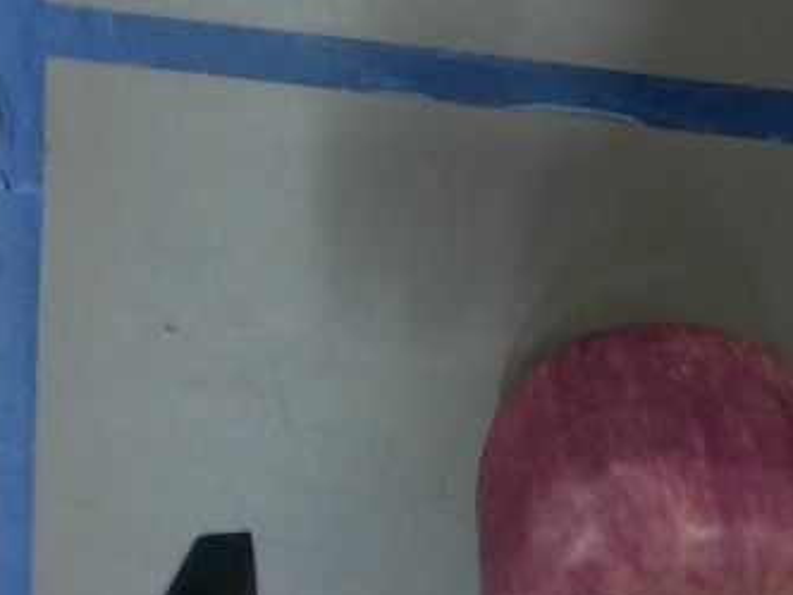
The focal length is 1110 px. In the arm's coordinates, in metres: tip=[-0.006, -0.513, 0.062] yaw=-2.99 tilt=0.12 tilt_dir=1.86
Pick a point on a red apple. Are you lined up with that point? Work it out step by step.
Red apple: at (693, 562)
Going straight down, the gripper lands at: (577, 492)
Offset right in the image ≈ 0.016 m
Offset up in the image ≈ -0.007 m
Image right, in the arm's axes = (cos(yaw), sin(yaw)) = (cos(-2.99), sin(-2.99)) = (-0.989, -0.151)
Image up, in the arm's axes = (-sin(yaw), cos(yaw)) = (0.151, -0.989)
Move = offset right · image right + offset up · image up = 0.016 · (-0.989, -0.151) + (-0.007) · (0.151, -0.989) = (-0.017, 0.005) m
Target = tip + move = (-0.006, -0.513) + (-0.017, 0.005) = (-0.023, -0.508) m
Distance to move = √((-0.017)² + 0.005²) = 0.018 m
Lined up (within 0.02 m)? 0.018 < 0.02, so yes
